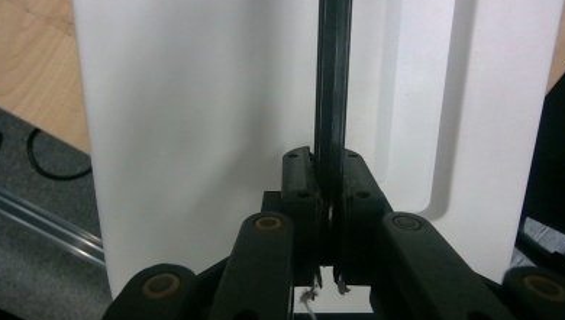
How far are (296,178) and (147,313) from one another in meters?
0.050

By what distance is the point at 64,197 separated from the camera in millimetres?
950

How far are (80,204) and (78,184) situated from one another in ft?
0.210

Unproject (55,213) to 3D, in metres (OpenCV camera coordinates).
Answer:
(-0.688, 0.163, 0.962)

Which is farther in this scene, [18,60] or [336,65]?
[18,60]

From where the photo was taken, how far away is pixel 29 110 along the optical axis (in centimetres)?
24.8

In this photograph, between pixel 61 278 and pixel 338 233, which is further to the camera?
pixel 61 278

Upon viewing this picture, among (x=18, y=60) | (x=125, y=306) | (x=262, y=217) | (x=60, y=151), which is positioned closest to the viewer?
(x=125, y=306)

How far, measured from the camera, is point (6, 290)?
1.033 meters

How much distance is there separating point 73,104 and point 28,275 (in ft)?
3.576

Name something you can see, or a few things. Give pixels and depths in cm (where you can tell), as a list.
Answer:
- white lid (202, 120)
- thin handle bar (333, 84): 8.4 cm

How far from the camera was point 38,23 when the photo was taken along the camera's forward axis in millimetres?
232

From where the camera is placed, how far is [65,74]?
0.241 metres

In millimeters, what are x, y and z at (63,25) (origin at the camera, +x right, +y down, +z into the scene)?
(-160, -98, 232)

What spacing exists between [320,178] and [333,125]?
16 millimetres

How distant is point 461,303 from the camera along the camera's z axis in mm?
51

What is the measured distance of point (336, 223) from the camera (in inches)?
3.44

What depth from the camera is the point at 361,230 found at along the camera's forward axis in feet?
0.260
